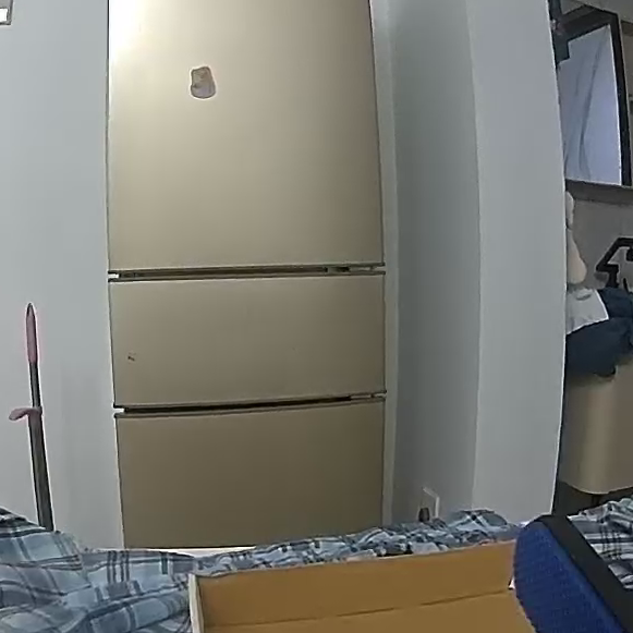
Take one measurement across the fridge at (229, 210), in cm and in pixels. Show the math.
Real span ≈ 51.4 cm
Opposite edges: (109, 214), (381, 206)
Apparent span = √((381 − 109)² + (214 − 206)²) = 272 px
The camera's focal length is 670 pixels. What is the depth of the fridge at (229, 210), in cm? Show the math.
Distance from the camera = focal length × real span ÷ apparent span = 670 × 51.4 ÷ 272 = 126.6 cm
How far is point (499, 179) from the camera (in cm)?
139.0
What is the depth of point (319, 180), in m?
1.243
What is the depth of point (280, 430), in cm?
126.4
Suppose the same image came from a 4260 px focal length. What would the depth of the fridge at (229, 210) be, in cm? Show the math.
Distance from the camera = focal length × real span ÷ apparent span = 4260 × 51.4 ÷ 272 = 805.0 cm
